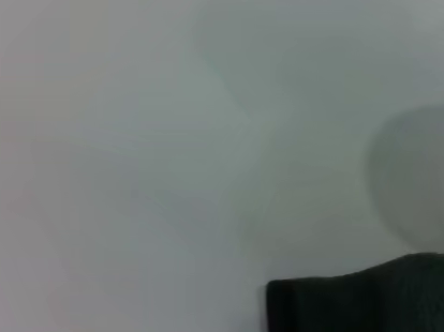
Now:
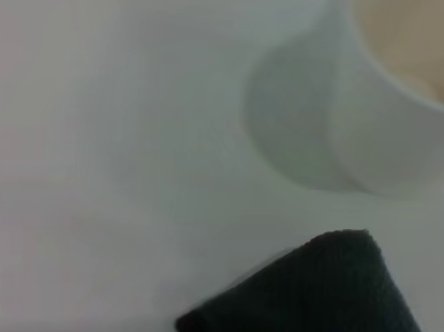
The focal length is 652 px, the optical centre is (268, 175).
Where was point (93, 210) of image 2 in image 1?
[266, 207]
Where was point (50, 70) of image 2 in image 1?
[244, 81]
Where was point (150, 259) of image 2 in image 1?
[311, 260]
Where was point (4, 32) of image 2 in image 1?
[209, 43]
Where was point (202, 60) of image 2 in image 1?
[377, 94]
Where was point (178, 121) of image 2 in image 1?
[350, 143]
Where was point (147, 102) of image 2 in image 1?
[324, 122]
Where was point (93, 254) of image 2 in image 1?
[262, 245]
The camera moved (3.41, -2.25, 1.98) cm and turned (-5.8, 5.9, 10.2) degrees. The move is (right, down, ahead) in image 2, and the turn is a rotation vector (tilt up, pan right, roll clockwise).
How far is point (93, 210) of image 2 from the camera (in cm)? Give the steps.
In image 1: (266, 207)
Lens distortion: small
Corrected for the turn = (266, 207) rotated by (5.8, -5.9, -10.2) degrees = (199, 147)
Shift in x = 199 - 93 = 106 px
Pixels from centre = 199 - 268 = -69 px
Depth = (focal length · move right - pixels from centre · move ahead) / shift = (652 · 3.41 - (-69) · 1.98) / 106 = (2223.32 - (-136.62)) / 106 = 2359.94 / 106 = 22.3 cm
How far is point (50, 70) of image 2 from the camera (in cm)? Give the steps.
In image 1: (244, 81)
Lens distortion: small
Corrected for the turn = (244, 81) rotated by (5.8, -5.9, -10.2) degrees = (153, 23)
Shift in x = 153 - 50 = 103 px
Pixels from centre = 153 - 268 = -115 px
Depth = (focal length · move right - pixels from centre · move ahead) / shift = (652 · 3.41 - (-115) · 1.98) / 103 = (2223.32 - (-227.7)) / 103 = 2451.02 / 103 = 23.8 cm
